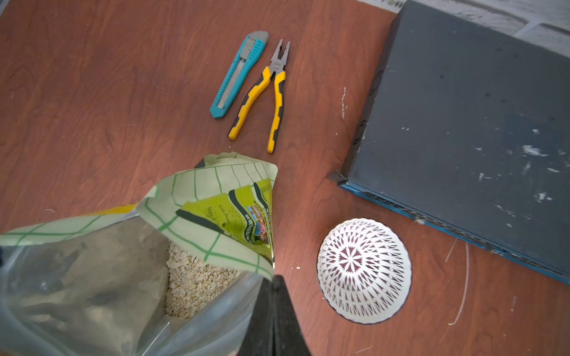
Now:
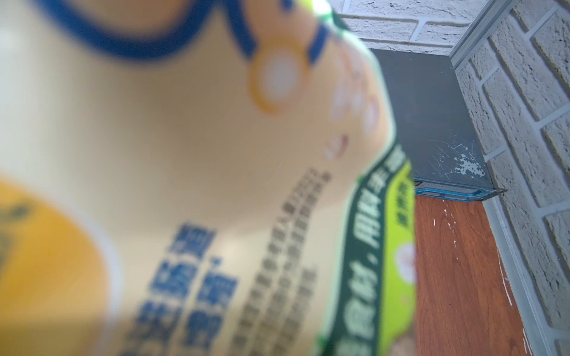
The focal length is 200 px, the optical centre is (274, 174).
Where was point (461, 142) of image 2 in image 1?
out of view
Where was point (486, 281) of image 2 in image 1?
out of view
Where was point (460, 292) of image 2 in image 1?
out of view
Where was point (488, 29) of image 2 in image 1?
out of view
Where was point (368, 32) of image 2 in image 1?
out of view
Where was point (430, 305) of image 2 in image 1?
out of view
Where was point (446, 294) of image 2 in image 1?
out of view
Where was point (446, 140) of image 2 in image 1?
out of view
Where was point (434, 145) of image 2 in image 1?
out of view
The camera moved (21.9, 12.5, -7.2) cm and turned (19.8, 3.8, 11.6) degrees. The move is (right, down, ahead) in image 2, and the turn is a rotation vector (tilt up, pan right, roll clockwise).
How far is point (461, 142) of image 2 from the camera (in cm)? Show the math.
Match in image 1: out of view, so can't triangulate
Estimated depth ≈ 33.6 cm
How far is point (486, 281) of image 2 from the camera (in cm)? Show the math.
Match in image 1: out of view, so can't triangulate
Estimated depth ≈ 28.2 cm
